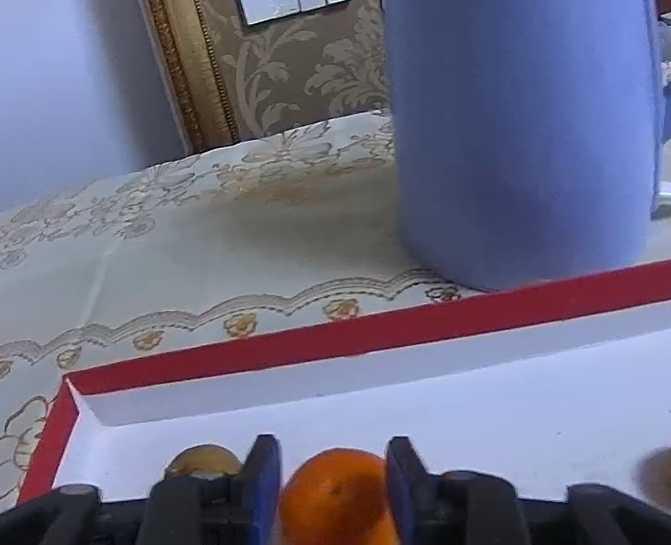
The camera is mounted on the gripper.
depth from camera for pixel (x=210, y=209) The camera is separated from pixel (x=210, y=209) by 17.1 inches.
Can you tell me whether pixel (x=564, y=219) or pixel (x=85, y=253) is closer to the camera? Checking pixel (x=564, y=219) against pixel (x=85, y=253), the one with less depth is pixel (x=564, y=219).
Say the depth of pixel (x=152, y=366). Pixel (x=152, y=366) appears at a camera distance of 9.8 inches.
Give the depth of pixel (x=210, y=175) relative to the camera. Pixel (x=210, y=175) sits 19.1 inches from the camera.
